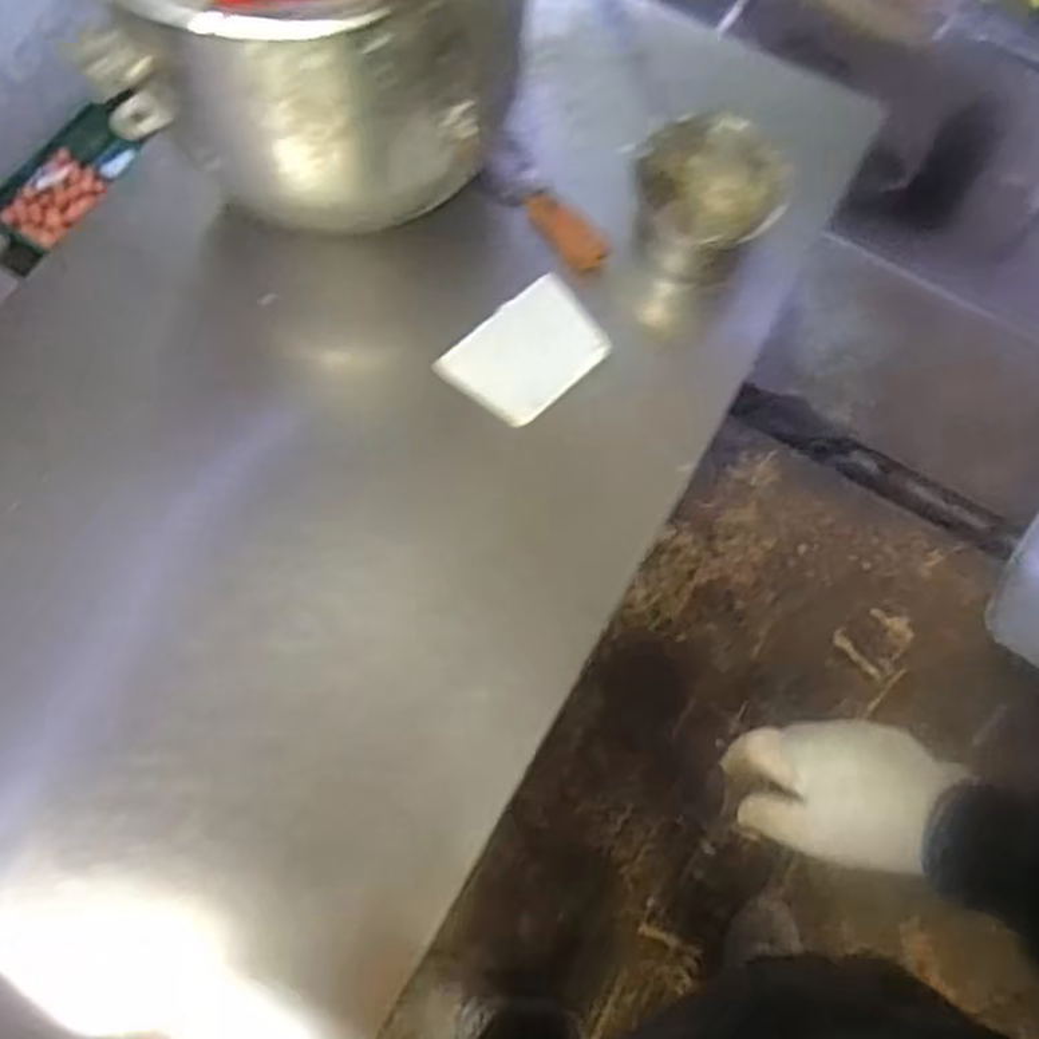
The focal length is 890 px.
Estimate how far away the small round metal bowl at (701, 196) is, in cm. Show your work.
Opposite edges: (706, 112), (705, 279)
Physical size: about 15.1 cm
Size in the image = sqrt((706 - 705)^2 + (279 - 112)^2) = 167 px
Depth = focal length * physical size / size in the image = 890 * 15.1 / 167 = 80.5 cm
